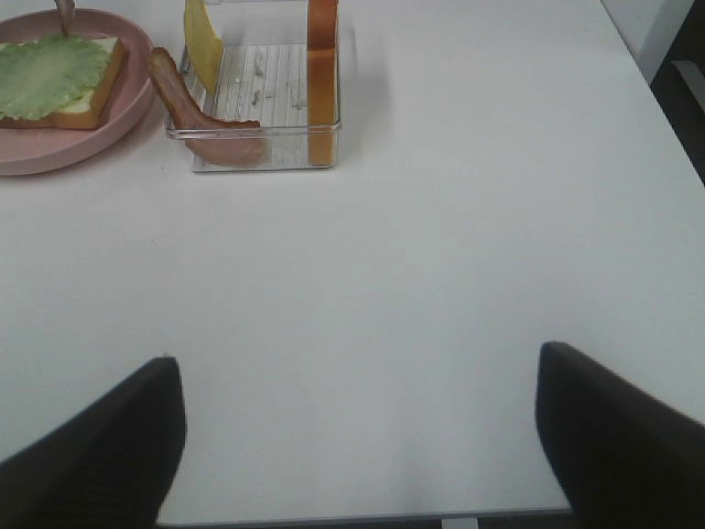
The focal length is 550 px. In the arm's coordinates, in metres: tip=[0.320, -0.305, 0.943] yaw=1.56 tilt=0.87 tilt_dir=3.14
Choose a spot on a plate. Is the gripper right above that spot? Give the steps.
Plate: pixel (66, 154)
Where the gripper would land: (348, 490)
Gap right in the picture ~ -0.222 m
Gap up in the picture ~ 0.249 m
Picture right, in the arm's axes = (cos(yaw), sin(yaw)) = (cos(1.56), sin(1.56)) = (0.011, 1.000)
Picture up, in the arm's axes = (-sin(yaw), cos(yaw)) = (-1.000, 0.011)
Move = gap right * picture right + gap up * picture up = -0.222 * (0.011, 1.000) + 0.249 * (-1.000, 0.011) = (-0.251, -0.219) m
New position = tip + move = (0.320, -0.305) + (-0.251, -0.219) = (0.069, -0.524) m
Length of the move = sqrt((-0.251)**2 + (-0.219)**2) = 0.333 m
Lined up (within 0.02 m)? 0.333 >= 0.02, so no
